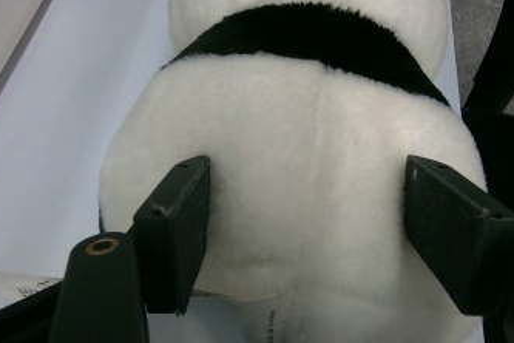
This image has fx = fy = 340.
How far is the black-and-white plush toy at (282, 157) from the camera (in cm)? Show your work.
Actual size ≈ 12.2 cm
Endpoints: (107, 157), (477, 157)
Apparent size = 477 − 107 = 370 px
Distance from the camera = focal length × actual size / apparent size = 340 × 12.2 / 370 = 11.2 cm
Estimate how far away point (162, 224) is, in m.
0.066
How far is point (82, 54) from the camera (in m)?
0.249
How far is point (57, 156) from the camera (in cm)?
22.1
